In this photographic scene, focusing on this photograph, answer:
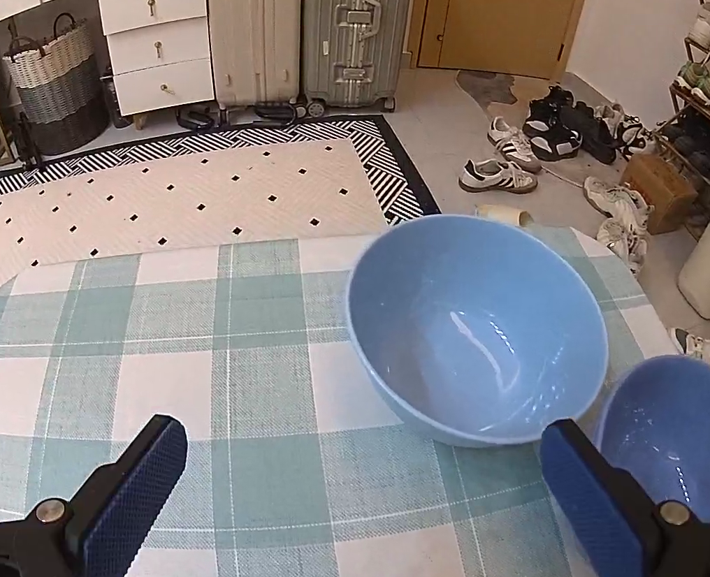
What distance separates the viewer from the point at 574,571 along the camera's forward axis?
26.0cm

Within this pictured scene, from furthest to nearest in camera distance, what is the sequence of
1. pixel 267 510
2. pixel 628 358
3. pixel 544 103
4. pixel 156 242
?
pixel 544 103
pixel 156 242
pixel 628 358
pixel 267 510

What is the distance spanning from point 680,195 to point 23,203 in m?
2.742

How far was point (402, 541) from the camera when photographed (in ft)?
0.941

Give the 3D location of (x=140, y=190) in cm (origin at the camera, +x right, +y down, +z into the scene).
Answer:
(-80.4, -36.8, 143.1)

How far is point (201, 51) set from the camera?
1.520 m

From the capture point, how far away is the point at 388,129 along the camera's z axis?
1826 mm

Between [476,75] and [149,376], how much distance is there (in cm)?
275.2

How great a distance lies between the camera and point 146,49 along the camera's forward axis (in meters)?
1.438

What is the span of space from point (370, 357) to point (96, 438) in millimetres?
252

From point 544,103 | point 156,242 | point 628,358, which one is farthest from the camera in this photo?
point 544,103

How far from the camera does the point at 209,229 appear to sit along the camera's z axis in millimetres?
1311

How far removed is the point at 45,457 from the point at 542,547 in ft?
1.425

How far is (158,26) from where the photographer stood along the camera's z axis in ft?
4.505

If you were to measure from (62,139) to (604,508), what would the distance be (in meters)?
2.194

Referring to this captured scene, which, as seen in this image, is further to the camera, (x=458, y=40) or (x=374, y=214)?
(x=458, y=40)

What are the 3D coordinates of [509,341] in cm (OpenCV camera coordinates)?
(14.9, 5.2, 39.4)

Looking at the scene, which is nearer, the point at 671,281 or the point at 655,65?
the point at 671,281

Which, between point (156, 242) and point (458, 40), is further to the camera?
point (458, 40)

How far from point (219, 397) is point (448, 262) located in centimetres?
24.0

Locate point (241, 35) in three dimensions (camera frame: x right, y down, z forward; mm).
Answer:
(-467, -1039, 1492)

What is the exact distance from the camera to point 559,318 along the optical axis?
34.5 cm

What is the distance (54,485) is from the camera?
0.273 m
